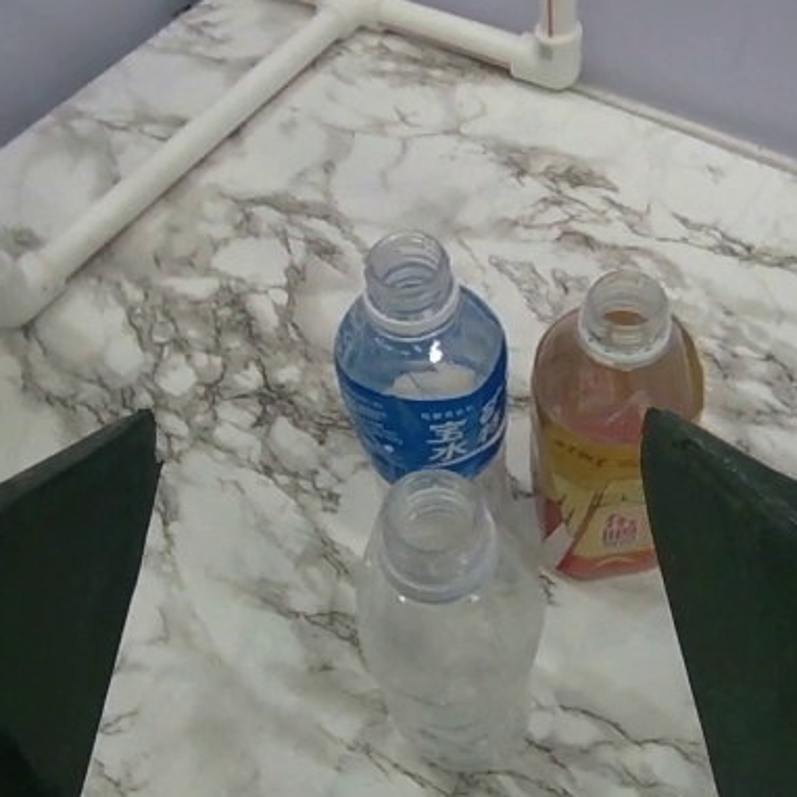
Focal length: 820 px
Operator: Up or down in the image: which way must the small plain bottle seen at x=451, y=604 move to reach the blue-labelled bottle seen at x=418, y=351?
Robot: up
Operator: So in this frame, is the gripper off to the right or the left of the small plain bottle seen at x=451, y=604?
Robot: left
